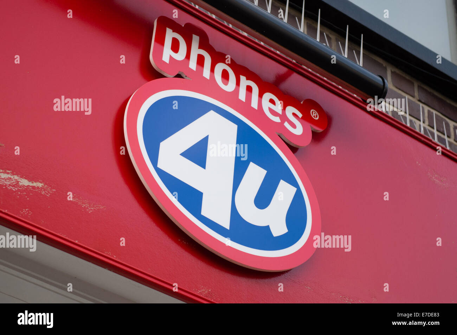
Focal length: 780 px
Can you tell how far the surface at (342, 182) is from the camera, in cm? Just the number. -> 282.9
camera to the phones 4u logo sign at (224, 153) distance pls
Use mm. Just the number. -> 2547
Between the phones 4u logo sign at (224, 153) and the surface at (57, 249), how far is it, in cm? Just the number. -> 67.0
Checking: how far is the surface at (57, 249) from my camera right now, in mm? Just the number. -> 2138
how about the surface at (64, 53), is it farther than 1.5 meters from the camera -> Yes
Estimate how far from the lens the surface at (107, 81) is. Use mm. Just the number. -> 2406
